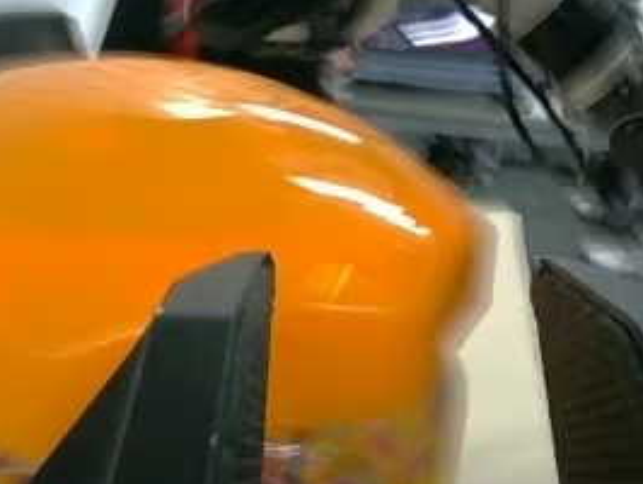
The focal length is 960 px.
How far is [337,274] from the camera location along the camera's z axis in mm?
140

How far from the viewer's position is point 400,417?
0.146 meters

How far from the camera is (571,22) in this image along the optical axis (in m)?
0.433

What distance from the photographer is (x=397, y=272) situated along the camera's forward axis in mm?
145

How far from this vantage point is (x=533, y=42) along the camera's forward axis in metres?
0.437

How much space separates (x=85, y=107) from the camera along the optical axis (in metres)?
0.165

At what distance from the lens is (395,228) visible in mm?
152

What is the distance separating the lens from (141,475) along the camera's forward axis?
0.067 meters
